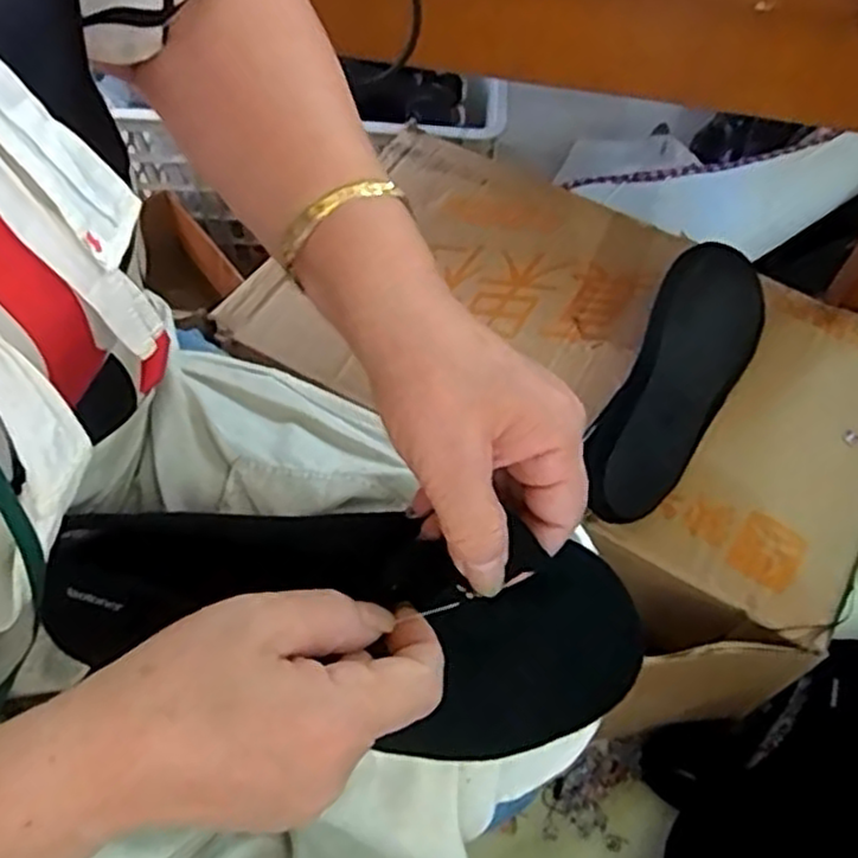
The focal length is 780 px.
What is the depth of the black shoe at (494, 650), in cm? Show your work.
Opposite edges: (42, 623), (644, 646)
Real size across the line of sight ≈ 24.9 cm
Apparent size = √((644 - 42)² + (646 - 623)²) = 602 px
Depth = focal length × real size / apparent size = 780 × 24.9 / 602 = 32.3 cm
